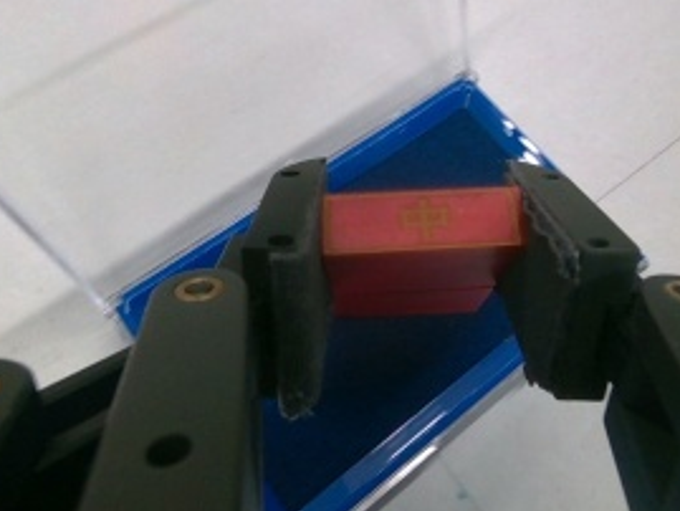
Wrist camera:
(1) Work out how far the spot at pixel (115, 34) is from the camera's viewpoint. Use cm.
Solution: Roughly 21.1 cm from the viewpoint.
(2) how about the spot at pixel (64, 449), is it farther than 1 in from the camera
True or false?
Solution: true
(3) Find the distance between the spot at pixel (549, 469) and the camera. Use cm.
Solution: It's 15.2 cm away.
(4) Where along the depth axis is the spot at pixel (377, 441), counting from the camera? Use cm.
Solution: The camera is 14.2 cm from the spot at pixel (377, 441).
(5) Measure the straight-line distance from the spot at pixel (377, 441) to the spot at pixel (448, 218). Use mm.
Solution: Looks like 71 mm.
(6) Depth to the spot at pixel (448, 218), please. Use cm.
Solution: 9.8 cm or so.
